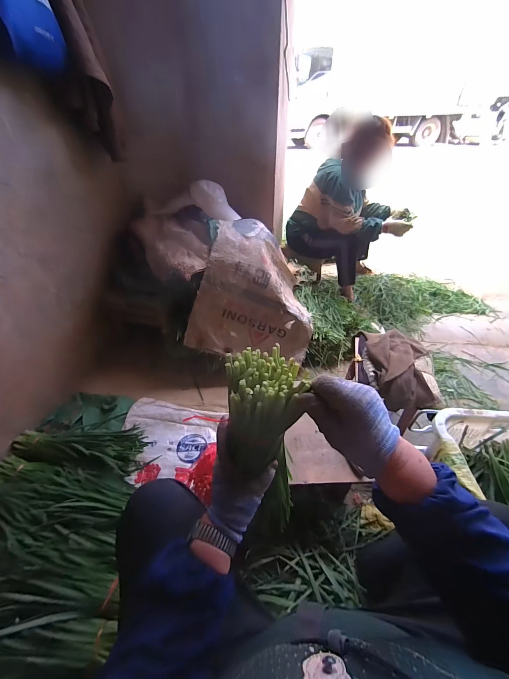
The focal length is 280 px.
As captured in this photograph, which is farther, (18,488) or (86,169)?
(86,169)

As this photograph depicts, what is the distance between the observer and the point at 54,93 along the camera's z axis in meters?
0.939

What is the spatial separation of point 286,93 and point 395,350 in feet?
4.277

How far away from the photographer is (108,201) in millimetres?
1201

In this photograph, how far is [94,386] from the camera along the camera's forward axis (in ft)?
4.029

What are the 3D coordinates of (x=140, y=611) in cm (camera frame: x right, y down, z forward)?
(-13.6, 32.3, 32.9)

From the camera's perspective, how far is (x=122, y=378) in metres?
1.271

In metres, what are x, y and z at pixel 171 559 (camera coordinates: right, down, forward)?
(-0.112, 0.296, 0.374)

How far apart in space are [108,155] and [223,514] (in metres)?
1.372

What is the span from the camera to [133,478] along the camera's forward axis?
3.160 feet

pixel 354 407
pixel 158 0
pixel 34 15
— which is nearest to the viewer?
pixel 354 407

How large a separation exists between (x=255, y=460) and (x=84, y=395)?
109.6 centimetres

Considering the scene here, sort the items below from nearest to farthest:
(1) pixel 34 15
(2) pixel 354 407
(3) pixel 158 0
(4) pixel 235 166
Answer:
(2) pixel 354 407 → (1) pixel 34 15 → (3) pixel 158 0 → (4) pixel 235 166

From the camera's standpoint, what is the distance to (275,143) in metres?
1.332

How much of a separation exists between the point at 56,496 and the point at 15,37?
121.8 centimetres

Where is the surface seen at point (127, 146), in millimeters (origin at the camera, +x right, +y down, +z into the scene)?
(-530, -804, 1155)

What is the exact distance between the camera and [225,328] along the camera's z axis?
4.060 ft

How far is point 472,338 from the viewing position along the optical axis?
1.576 meters

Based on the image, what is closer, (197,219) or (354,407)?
(354,407)

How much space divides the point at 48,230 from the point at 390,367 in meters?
1.311

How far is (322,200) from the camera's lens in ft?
5.269

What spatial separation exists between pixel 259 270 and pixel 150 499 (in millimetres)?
945

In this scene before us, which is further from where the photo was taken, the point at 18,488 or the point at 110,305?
the point at 110,305
